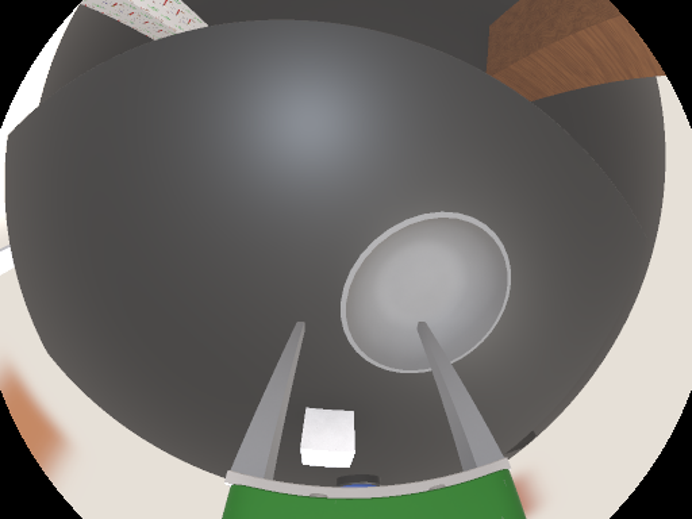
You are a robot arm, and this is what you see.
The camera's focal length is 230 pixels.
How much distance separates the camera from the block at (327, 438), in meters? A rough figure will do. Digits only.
0.17
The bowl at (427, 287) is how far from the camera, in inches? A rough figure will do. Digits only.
6
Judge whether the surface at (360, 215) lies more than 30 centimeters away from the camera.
nope
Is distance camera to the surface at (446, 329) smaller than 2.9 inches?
nope
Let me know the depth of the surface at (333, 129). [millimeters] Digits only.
124
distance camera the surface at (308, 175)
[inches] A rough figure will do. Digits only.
5
